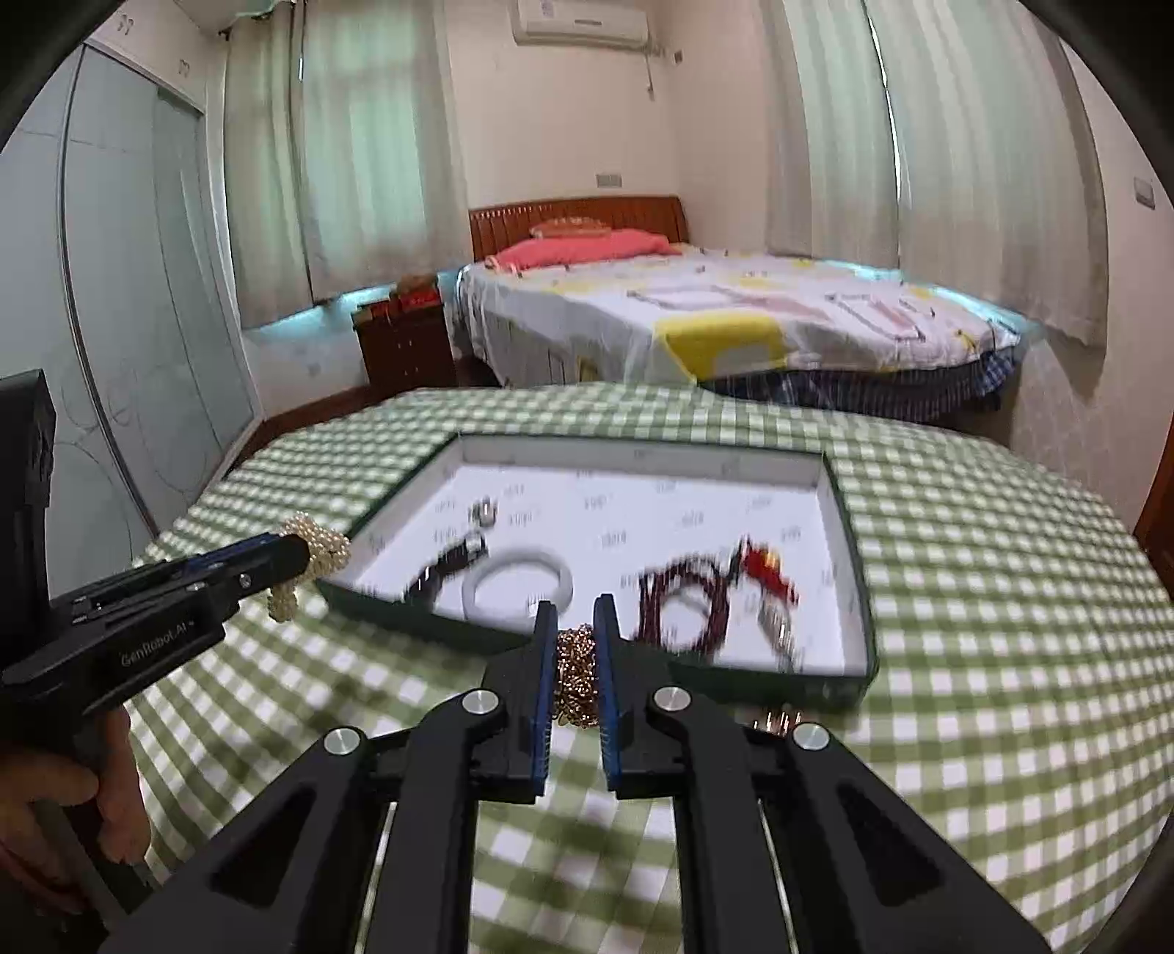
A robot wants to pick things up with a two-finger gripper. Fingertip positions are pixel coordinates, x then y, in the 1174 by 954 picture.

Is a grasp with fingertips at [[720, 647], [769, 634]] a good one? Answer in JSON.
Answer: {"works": false, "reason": "finger_hits_object"}

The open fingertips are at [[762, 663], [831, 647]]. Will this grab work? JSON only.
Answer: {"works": false, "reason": "slips"}

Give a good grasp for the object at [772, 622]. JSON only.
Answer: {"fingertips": [[751, 637], [803, 625]]}

